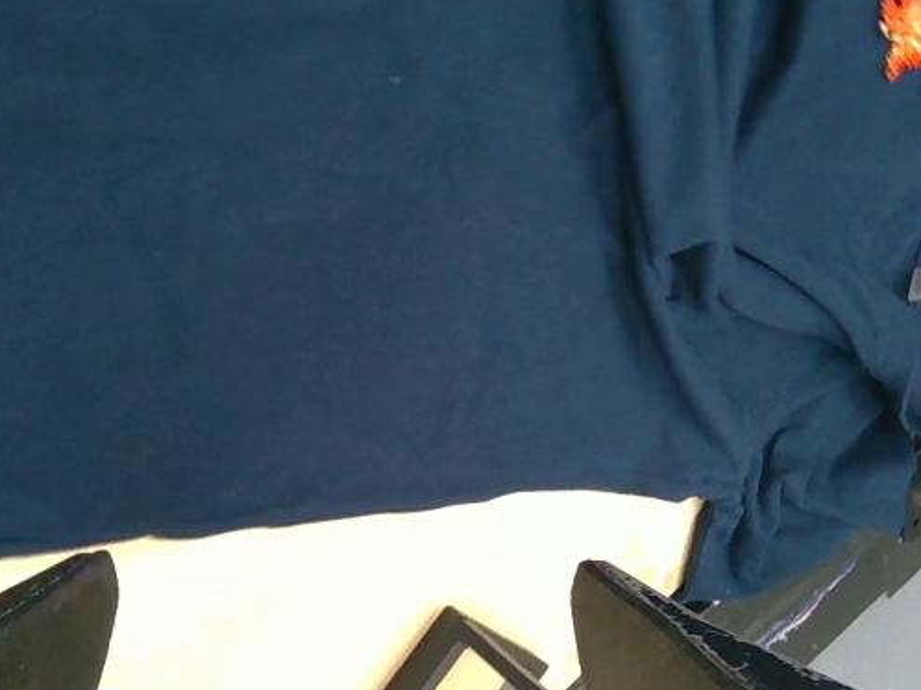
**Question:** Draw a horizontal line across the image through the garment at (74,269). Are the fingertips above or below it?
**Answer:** below

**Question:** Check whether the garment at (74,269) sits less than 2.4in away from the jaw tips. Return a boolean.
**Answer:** false

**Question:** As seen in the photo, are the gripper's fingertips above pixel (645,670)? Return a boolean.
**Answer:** true

